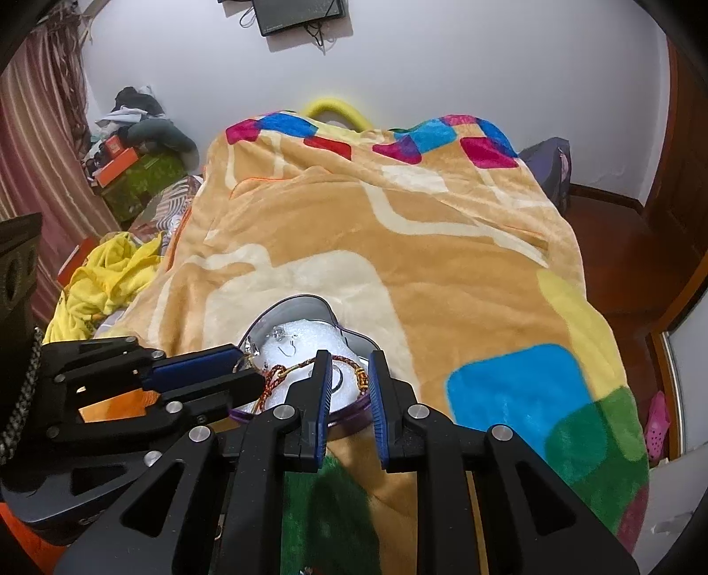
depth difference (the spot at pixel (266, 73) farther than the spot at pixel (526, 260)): 79.3 cm
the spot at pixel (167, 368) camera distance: 10.7 cm
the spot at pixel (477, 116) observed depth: 104.5 cm
